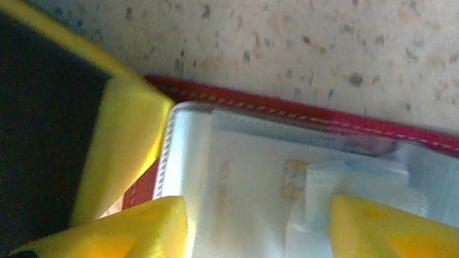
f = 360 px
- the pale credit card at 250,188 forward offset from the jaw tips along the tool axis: 1 cm.
